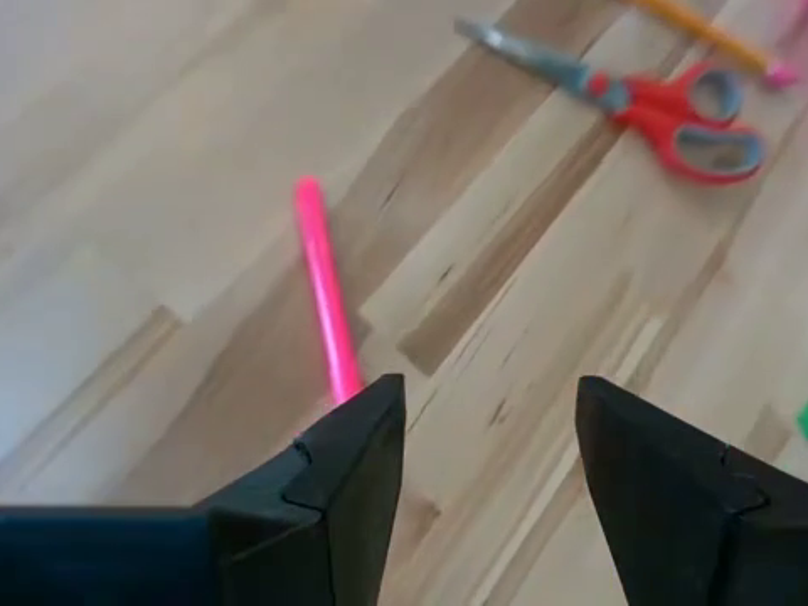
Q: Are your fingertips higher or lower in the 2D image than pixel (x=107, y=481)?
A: higher
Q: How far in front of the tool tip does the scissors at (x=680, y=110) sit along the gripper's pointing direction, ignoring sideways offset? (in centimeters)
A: 23.0 cm
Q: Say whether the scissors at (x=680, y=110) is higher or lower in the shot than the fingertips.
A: higher
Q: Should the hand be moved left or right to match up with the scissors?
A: right
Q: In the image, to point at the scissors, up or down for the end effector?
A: up
